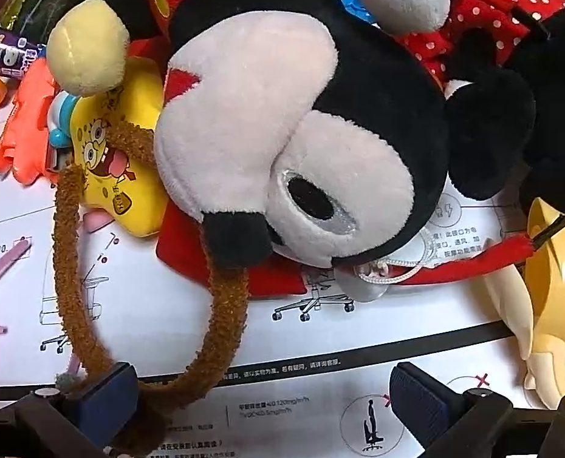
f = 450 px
Prompt: distance camera the spot at <167, 407>
Response: Around 19.0 cm

Prompt: Distance from camera: which is greater, the spot at <372, 326> or the spot at <400, 196>?
Response: The spot at <372, 326>

Prompt: Let me check the distance from the spot at <332, 346> to the spot at <400, 196>.
Response: Around 10.9 cm

Prompt: Estimate the camera's range to the spot at <473, 303>.
Response: Around 21.7 cm

Prompt: Depth reading at the spot at <261, 422>?
Response: Around 21.0 cm

Prompt: depth of the spot at <332, 346>
Response: Around 22.1 cm

Prompt: How far off is the spot at <33, 350> from whoever took this picture?
Response: Around 24.7 cm

Prompt: How far are the spot at <372, 326> and the spot at <167, 407> from each other?
Response: Around 10.7 cm

